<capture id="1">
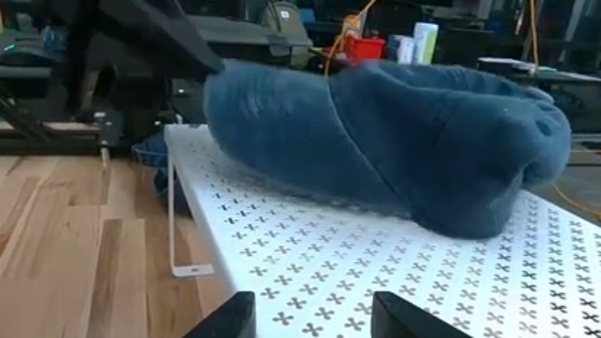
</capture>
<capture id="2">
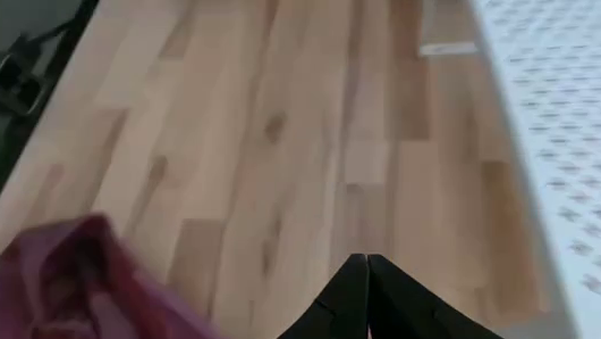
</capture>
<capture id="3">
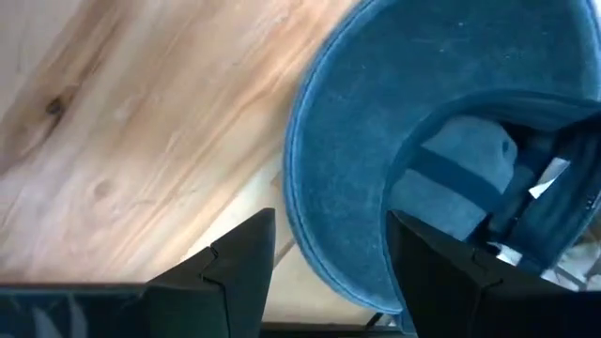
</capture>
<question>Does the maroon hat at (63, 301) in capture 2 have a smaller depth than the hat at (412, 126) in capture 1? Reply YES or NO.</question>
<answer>NO</answer>
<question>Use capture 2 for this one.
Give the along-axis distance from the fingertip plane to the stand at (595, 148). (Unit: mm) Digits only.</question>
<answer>88</answer>
